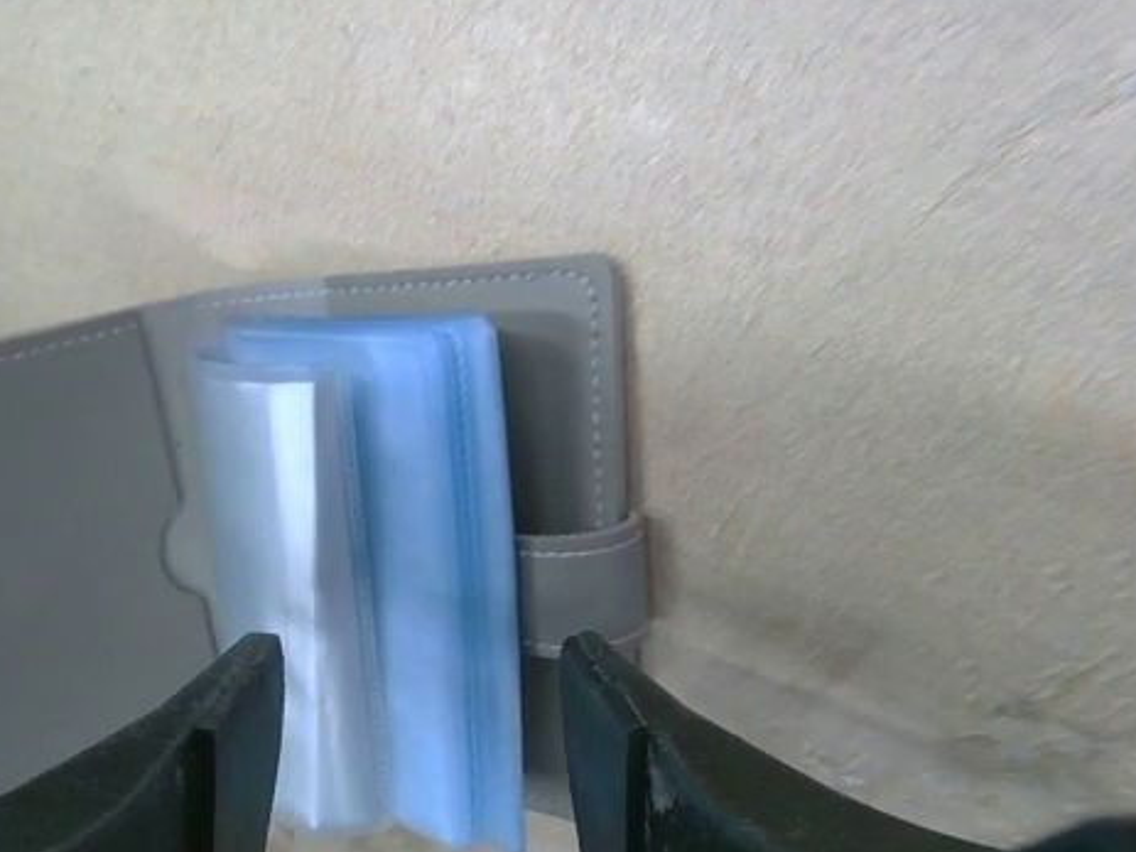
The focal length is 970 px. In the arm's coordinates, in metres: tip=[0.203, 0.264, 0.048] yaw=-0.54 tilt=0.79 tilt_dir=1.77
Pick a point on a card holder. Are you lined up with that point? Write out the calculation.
Card holder: pixel (23, 475)
Going straight down, the gripper lands at: (461, 627)
Offset right in the image ≈ -0.084 m
Offset up in the image ≈ 0.019 m
Image right, in the arm's axes = (cos(yaw), sin(yaw)) = (cos(-0.54), sin(-0.54)) = (0.858, -0.514)
Image up, in the arm's axes = (-sin(yaw), cos(yaw)) = (0.514, 0.858)
Move = offset right · image right + offset up · image up = -0.084 · (0.858, -0.514) + 0.019 · (0.514, 0.858) = (-0.062, 0.059) m
Target = tip + move = (0.203, 0.264) + (-0.062, 0.059) = (0.141, 0.323) m
Distance to move = √((-0.062)² + 0.059²) = 0.086 m
Lined up (within 0.02 m)? 0.086 ≥ 0.02, so no
